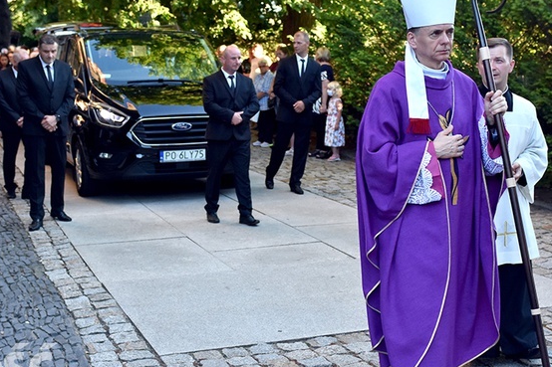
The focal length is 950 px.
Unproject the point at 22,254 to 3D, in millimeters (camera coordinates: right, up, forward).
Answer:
(-2255, -629, 8469)

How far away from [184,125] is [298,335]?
567 cm

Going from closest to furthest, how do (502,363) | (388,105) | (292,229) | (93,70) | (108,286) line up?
(388,105) < (502,363) < (108,286) < (292,229) < (93,70)

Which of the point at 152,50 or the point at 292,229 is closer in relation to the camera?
the point at 292,229

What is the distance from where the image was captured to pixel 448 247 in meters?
4.29

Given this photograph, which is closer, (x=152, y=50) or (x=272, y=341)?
(x=272, y=341)

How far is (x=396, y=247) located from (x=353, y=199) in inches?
283

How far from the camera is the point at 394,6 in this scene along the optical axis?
14265mm

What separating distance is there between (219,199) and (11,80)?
283 cm

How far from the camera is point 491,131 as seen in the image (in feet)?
15.3

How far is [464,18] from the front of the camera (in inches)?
490

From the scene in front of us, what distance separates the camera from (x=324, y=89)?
1470 centimetres

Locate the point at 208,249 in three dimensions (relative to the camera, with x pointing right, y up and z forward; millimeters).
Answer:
(-606, -593, 8579)

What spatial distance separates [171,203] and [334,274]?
3.96m

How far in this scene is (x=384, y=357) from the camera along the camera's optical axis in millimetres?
4582

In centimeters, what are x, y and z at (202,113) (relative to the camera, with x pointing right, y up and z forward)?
(-88, 84, 1141)

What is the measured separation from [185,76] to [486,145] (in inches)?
321

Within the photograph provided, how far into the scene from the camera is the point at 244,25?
59.9 feet

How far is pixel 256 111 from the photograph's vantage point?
10.0 m

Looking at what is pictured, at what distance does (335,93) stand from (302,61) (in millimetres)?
3283

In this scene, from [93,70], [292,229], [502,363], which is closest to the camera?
[502,363]

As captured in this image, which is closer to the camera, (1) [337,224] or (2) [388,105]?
(2) [388,105]

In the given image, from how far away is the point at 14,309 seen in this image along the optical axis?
263 inches
